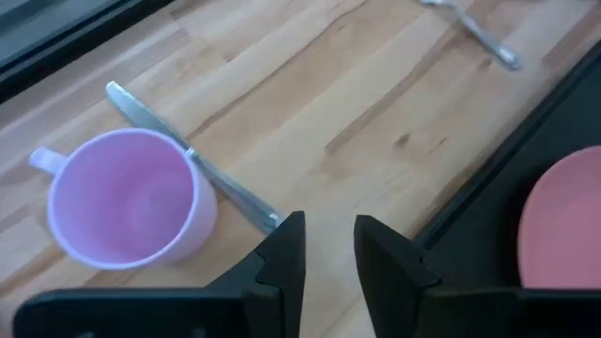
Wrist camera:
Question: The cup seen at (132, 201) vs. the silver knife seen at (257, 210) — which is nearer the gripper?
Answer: It would be the silver knife.

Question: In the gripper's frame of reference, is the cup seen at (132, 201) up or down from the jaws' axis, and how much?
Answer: In the tool frame, the vertical correction needed to align with the cup seen at (132, 201) is 5.8 cm down.

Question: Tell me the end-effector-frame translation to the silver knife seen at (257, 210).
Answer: You'd move 5.2 cm to the left, 7.2 cm down and 15.0 cm forward.

